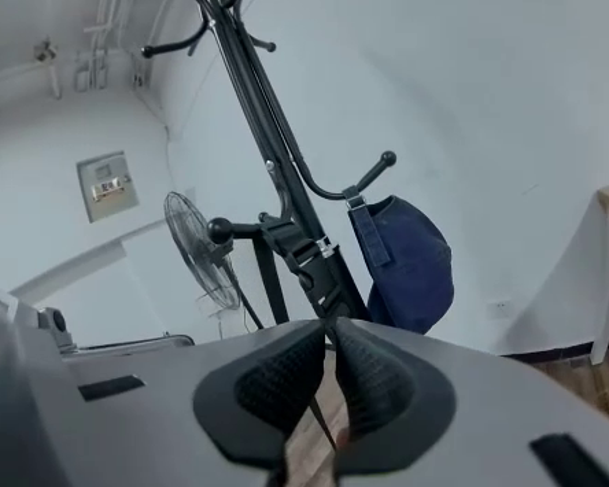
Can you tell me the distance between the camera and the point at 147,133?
1857 millimetres

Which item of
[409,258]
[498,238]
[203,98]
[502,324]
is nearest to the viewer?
[409,258]

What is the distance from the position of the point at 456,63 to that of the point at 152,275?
260.6 centimetres

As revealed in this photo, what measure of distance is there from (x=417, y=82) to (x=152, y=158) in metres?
2.502

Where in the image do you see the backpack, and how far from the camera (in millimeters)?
[414, 261], 235 millimeters

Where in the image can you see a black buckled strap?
[305, 247]

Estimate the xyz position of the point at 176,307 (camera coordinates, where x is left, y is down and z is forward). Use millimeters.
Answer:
(1305, 675, 1969)

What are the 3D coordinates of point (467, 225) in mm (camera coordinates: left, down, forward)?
(-589, -50, 623)

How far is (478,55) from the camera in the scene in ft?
1.139

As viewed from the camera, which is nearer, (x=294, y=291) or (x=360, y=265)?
(x=360, y=265)

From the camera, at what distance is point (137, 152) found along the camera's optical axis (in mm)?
1807

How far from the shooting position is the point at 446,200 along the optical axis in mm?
634

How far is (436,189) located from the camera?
0.639m

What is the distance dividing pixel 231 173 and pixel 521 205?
63.60 inches

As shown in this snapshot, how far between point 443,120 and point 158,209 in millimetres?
2431

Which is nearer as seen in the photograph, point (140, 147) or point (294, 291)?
point (294, 291)

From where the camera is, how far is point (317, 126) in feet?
2.711

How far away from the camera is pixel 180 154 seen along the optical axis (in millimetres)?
1891

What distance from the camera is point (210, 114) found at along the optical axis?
1.314 metres
